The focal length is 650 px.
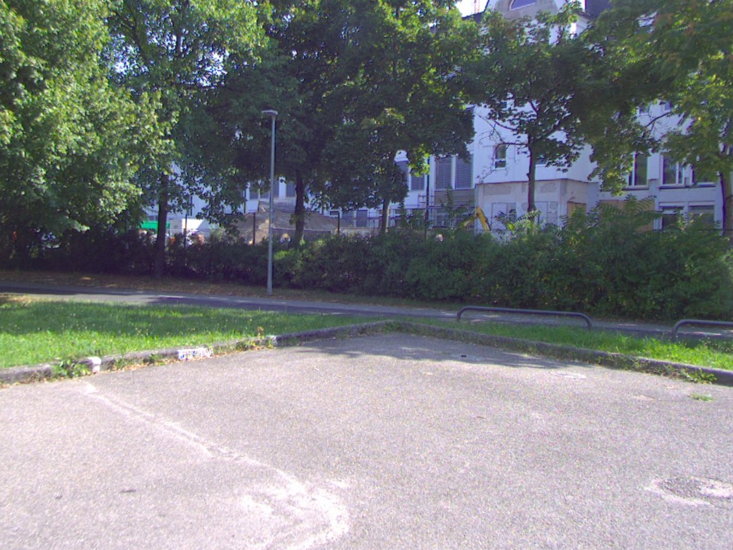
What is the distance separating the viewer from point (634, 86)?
15.7 meters

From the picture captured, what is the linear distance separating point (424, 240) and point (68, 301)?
331 inches

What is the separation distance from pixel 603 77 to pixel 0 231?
817 inches

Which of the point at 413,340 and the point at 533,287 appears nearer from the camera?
the point at 413,340

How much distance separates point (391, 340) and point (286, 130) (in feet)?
31.4

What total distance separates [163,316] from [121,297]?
12.4 feet

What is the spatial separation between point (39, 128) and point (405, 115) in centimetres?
915

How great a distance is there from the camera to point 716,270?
13.9 metres

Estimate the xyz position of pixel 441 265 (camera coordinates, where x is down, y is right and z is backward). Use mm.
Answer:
(-233, 1732, -15867)

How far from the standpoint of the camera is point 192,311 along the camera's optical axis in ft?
36.5

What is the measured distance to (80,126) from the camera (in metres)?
11.4

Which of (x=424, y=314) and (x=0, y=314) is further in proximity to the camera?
(x=424, y=314)

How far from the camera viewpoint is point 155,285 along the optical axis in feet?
55.7

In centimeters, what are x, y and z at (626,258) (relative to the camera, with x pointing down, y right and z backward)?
(-36, 529, -1447)

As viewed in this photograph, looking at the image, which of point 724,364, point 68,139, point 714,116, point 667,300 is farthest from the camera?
point 714,116

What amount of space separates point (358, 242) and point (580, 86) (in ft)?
20.9

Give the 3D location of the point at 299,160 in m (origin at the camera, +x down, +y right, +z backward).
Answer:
(-3.21, -1.97, -18.72)

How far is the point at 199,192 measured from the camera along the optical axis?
55.5ft

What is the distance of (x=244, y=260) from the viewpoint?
18.6 meters

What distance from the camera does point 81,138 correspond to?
37.0 feet

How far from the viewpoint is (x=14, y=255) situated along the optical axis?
22.2 meters

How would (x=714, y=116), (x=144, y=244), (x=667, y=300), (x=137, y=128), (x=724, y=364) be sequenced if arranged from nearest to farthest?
(x=724, y=364) < (x=137, y=128) < (x=667, y=300) < (x=714, y=116) < (x=144, y=244)

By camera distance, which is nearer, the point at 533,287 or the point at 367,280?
the point at 533,287
